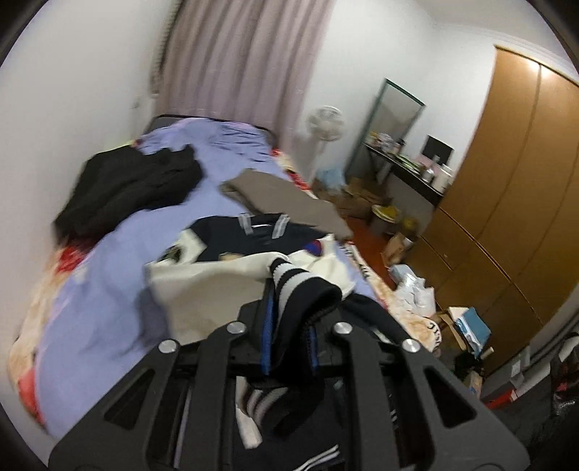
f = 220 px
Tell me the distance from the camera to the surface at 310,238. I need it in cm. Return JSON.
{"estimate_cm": 72}

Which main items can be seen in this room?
A bed, clothing, curtains, a fan, a mirror and a wardrobe.

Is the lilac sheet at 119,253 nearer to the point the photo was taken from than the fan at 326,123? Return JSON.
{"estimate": true}

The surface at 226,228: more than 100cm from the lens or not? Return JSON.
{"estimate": false}

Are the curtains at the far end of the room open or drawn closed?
The curtains are drawn closed.

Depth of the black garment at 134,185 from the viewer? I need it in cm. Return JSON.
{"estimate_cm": 55}

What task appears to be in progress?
Handling clothes on a bed.

